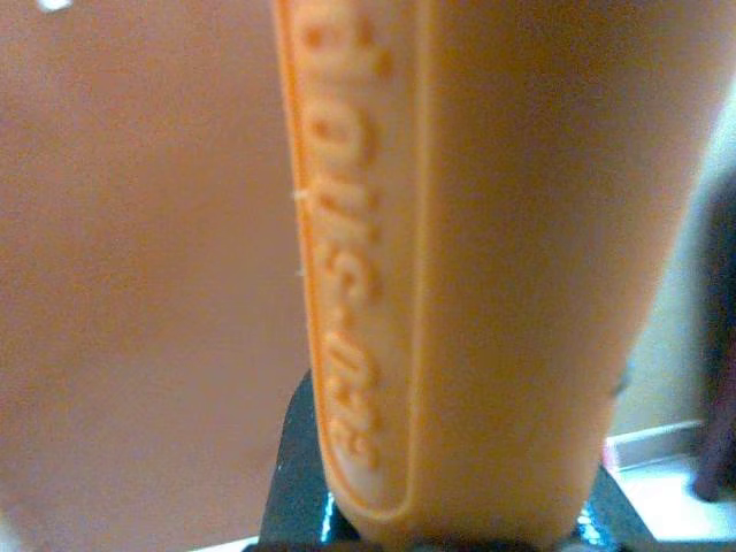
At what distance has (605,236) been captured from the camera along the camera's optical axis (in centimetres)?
4.6

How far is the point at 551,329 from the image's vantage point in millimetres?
49

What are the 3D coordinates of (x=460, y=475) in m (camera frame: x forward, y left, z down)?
(0.058, -0.011, 0.025)

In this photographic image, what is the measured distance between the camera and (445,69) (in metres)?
0.04

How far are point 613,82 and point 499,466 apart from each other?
0.04 metres

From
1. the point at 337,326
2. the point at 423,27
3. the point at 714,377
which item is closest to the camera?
the point at 423,27

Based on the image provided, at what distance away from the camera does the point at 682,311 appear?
828mm

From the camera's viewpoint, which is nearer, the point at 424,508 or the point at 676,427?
the point at 424,508

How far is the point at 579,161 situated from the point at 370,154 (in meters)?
0.02

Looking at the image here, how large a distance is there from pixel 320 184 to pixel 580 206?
0.03 meters

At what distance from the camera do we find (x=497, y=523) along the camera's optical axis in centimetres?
6.1

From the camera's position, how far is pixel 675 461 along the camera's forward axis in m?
0.92

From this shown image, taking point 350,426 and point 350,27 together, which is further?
point 350,426

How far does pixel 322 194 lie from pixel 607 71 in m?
0.03

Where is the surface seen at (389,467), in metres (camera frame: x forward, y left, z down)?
(0.062, -0.002, 0.026)

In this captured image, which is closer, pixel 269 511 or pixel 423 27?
pixel 423 27

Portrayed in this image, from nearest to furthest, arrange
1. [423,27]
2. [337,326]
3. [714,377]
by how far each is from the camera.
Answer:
[423,27], [337,326], [714,377]

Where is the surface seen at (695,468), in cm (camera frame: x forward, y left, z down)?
(89.7, -62.3, 37.3)

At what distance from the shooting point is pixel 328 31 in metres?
0.04

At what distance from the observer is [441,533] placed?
63mm

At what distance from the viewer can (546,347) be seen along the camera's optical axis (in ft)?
0.16

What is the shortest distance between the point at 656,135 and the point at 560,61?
0.040 feet

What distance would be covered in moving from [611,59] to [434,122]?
1.5cm
